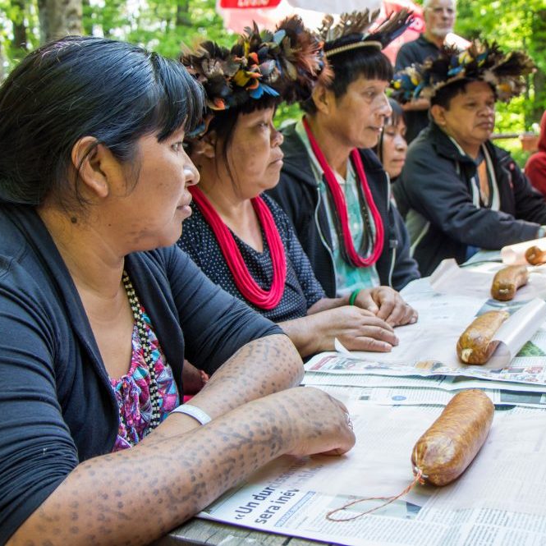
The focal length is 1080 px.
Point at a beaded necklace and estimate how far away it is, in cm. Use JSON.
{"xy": [144, 353], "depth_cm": 134.3}
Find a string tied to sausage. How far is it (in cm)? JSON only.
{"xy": [387, 500], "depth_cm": 109.6}
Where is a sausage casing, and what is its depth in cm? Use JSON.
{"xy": [453, 438], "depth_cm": 113.2}
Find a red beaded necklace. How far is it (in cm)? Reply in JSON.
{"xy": [342, 206], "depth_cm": 224.7}
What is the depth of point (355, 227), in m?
2.317
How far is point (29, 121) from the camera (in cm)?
118.8
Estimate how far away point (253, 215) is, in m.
1.917
